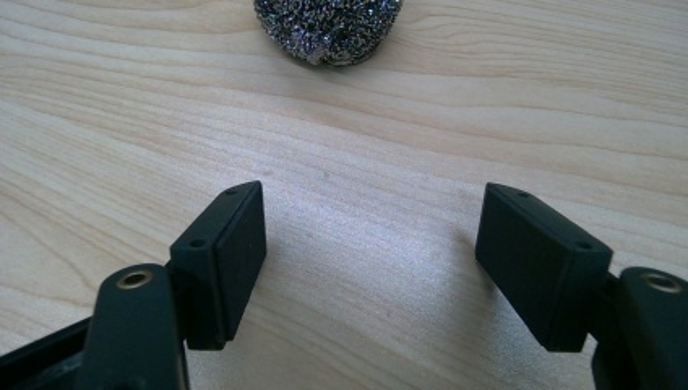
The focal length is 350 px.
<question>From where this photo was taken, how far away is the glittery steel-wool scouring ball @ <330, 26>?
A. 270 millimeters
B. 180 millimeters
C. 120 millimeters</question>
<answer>C.</answer>
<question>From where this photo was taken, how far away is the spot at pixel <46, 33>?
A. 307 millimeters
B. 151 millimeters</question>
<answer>B.</answer>
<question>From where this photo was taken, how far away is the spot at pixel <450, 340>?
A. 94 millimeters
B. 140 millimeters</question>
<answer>A.</answer>
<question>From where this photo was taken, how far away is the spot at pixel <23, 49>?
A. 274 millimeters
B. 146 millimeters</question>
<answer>B.</answer>
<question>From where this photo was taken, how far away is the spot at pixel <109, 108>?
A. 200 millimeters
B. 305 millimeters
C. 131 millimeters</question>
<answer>C.</answer>
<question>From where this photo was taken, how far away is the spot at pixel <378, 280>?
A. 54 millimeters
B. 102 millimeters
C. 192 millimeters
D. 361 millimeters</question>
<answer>B.</answer>
